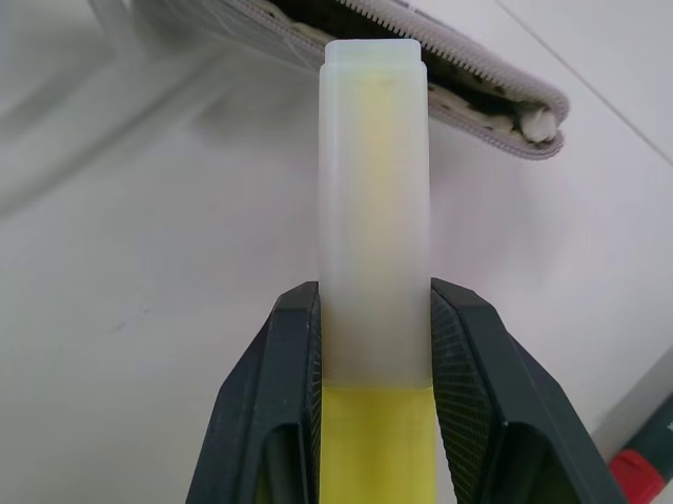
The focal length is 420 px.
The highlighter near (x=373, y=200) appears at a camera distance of 0.089 m.
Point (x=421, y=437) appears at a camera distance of 0.086 m.
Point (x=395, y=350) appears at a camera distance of 0.085 m.
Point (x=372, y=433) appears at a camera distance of 0.086 m.
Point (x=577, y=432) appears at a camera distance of 0.057 m.
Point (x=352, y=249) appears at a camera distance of 0.087 m.
